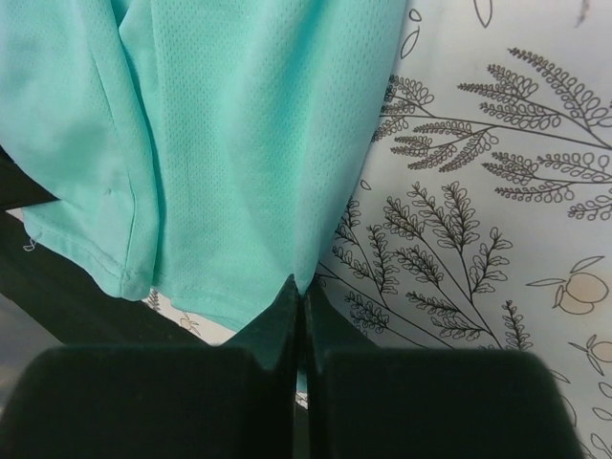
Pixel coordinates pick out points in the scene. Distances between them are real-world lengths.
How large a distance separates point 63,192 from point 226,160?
0.115 m

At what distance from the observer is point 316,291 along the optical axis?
123 millimetres

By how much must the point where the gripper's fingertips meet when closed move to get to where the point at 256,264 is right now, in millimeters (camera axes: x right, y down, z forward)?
(-20, -6, 10)

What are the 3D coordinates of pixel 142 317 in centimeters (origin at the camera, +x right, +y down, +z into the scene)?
(-10.7, 5.5, 24.3)

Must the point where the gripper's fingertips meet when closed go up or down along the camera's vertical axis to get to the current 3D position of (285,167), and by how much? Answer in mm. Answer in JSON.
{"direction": "up", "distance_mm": 43}

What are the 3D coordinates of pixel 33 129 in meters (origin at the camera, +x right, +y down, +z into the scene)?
(-0.133, -0.051, 0.182)

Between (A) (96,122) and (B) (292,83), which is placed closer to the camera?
(B) (292,83)

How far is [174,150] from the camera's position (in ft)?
0.488

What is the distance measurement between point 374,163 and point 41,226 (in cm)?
20.5

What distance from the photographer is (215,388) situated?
3.2cm

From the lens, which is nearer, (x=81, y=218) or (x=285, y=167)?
(x=285, y=167)

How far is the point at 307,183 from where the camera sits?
0.404 ft

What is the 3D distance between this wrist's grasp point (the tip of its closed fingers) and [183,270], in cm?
6.1

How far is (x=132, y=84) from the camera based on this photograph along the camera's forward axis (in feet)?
0.489

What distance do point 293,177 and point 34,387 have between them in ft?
0.361

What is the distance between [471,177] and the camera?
106 mm

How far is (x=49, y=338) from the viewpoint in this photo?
1.190 ft

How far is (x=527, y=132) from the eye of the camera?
0.095 m

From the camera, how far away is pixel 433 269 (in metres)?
0.123

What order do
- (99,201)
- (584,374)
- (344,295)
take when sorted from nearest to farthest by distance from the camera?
(584,374) < (344,295) < (99,201)

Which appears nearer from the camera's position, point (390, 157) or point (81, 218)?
point (390, 157)

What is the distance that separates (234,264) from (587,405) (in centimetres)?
13.3

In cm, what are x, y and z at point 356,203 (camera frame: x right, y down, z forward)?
(1.7, -1.1, 12.9)

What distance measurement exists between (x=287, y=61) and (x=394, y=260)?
7.3 centimetres

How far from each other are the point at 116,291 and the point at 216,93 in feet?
0.369

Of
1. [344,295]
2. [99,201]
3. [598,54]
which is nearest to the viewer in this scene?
[598,54]

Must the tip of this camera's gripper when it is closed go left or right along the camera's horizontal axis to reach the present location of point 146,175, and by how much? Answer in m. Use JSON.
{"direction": "left", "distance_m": 0.066}
